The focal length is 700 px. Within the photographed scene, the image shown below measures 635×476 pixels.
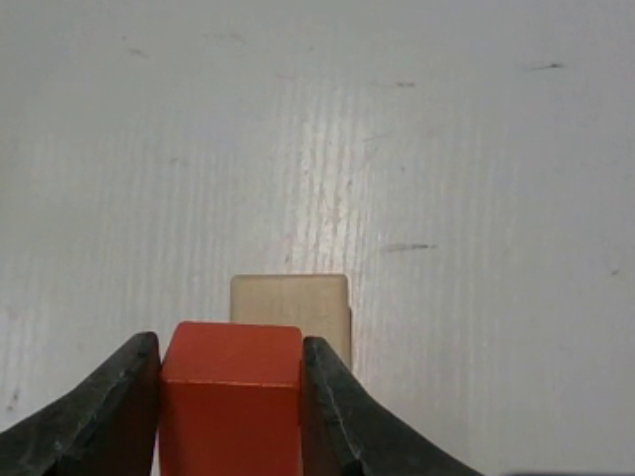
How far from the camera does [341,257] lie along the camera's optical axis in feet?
0.82

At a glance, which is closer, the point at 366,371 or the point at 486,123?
the point at 366,371

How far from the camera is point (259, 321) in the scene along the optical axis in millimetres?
172

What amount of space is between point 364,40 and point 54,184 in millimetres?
132

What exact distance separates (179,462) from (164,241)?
12.4cm

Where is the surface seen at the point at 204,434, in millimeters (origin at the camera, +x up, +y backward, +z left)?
(-40, -141, 23)

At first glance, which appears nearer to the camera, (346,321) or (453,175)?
(346,321)

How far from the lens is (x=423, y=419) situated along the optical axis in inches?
9.27

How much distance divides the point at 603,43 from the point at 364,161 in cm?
10.0

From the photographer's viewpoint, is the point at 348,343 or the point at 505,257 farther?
the point at 505,257

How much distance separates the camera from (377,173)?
0.26 metres

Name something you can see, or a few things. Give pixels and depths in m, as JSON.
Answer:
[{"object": "red cube", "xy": [232, 407], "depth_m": 0.139}]

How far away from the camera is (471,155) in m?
0.26

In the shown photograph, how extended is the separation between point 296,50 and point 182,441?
17.7cm

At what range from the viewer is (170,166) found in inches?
10.35

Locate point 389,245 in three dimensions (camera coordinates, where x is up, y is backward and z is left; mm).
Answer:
(-3, -252, -25)

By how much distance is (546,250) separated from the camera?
0.25 meters

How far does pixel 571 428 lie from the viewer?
0.23 m
